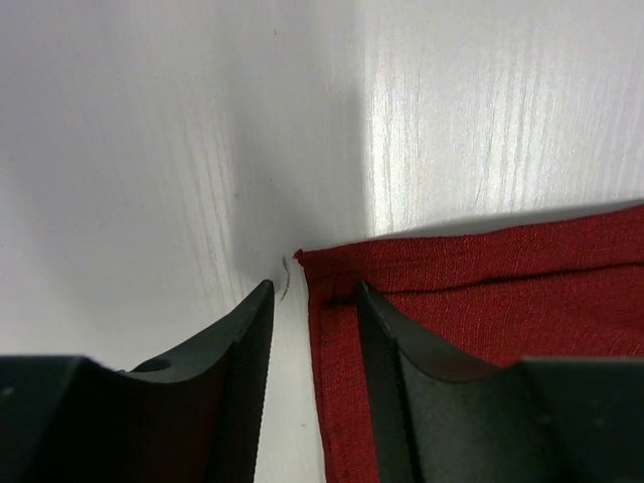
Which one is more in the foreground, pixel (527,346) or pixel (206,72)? Pixel (206,72).
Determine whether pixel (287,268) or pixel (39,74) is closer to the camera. Pixel (39,74).
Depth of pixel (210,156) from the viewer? 12.9 centimeters.
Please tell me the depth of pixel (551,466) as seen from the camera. 3.2 centimeters.
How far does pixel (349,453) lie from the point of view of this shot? 19.9 centimeters.
